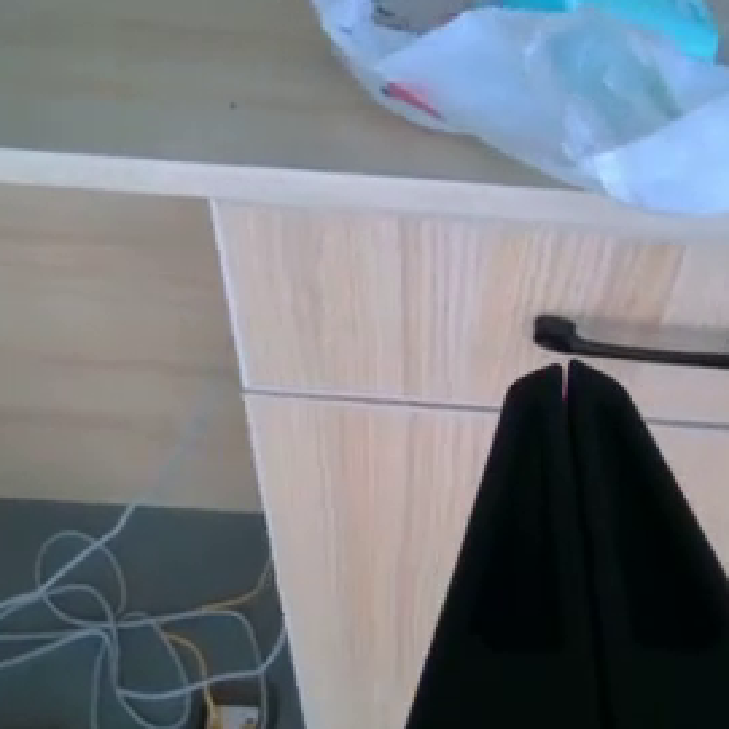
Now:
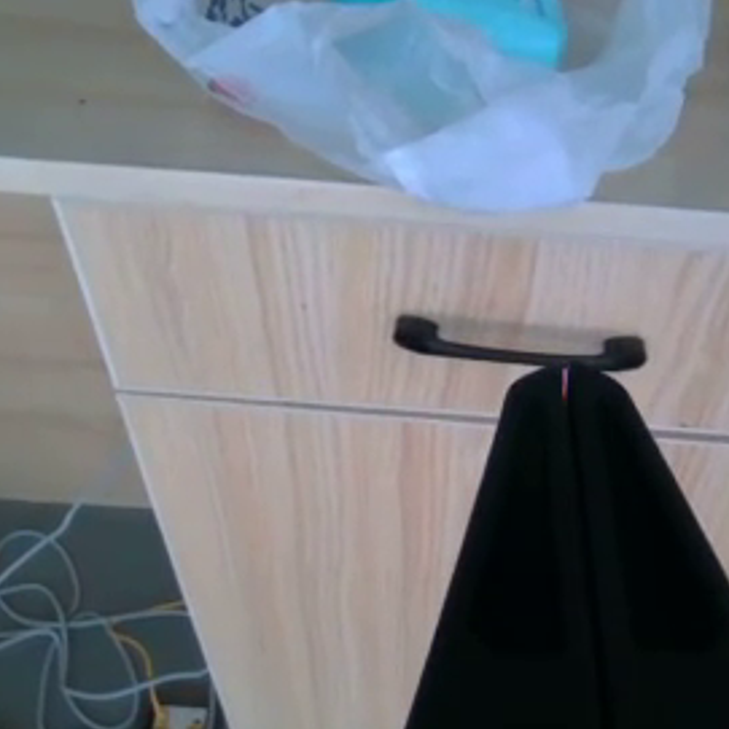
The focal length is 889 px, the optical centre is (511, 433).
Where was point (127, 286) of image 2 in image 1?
[273, 286]
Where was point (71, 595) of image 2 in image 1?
[118, 596]
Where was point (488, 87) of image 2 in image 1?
[682, 93]
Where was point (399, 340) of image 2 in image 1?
[538, 339]
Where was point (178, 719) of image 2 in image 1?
[231, 718]
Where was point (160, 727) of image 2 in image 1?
[213, 726]
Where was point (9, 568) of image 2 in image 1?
[61, 570]
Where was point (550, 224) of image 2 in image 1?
[702, 226]
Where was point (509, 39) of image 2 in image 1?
[672, 47]
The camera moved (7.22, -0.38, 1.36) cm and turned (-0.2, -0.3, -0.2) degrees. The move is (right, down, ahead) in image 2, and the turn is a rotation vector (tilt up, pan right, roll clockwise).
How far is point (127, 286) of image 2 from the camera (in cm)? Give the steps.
In image 1: (273, 286)
Lens distortion: small
With the camera's turn undone = (273, 286) rotated by (0.2, 0.3, 0.2) degrees = (278, 282)
Shift in x = 278 - 127 = 151 px
Pixels from centre = 278 - 511 = -233 px
Depth = (focal length * move right - pixels from centre * move ahead) / shift = (889 * 7.22 - (-233) * 1.36) / 151 = (6418.58 - (-316.88)) / 151 = 6735.46 / 151 = 44.6 cm
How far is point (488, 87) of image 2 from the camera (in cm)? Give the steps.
In image 1: (682, 93)
Lens distortion: small
With the camera's turn undone = (682, 93) rotated by (0.2, 0.3, 0.2) degrees = (688, 90)
Shift in x = 688 - 488 = 200 px
Pixels from centre = 688 - 511 = 177 px
Depth = (focal length * move right - pixels from centre * move ahead) / shift = (889 * 7.22 - 177 * 1.36) / 200 = (6418.58 - 240.72) / 200 = 6177.86 / 200 = 30.9 cm
